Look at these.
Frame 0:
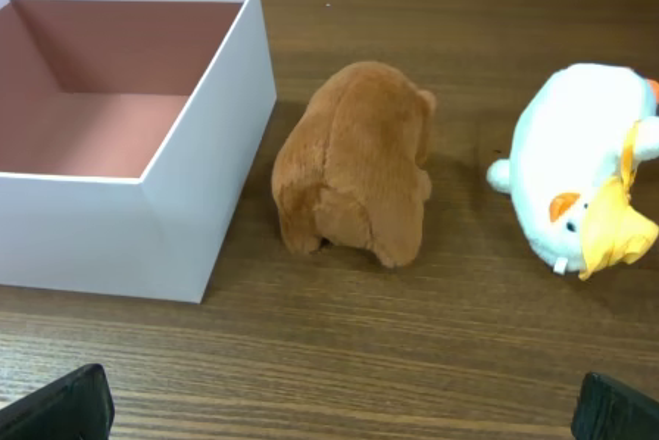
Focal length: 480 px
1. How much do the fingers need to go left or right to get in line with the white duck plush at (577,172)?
right by 0.114 meters
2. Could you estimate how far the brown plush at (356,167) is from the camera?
0.226 meters
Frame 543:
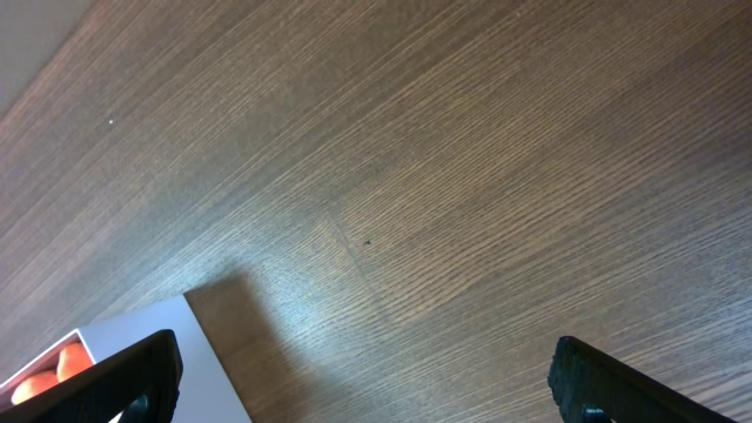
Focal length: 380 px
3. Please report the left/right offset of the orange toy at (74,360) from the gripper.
left by 0.212 meters
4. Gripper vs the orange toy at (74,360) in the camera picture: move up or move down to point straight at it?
down
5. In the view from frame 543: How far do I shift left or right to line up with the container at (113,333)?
left by 0.180 meters
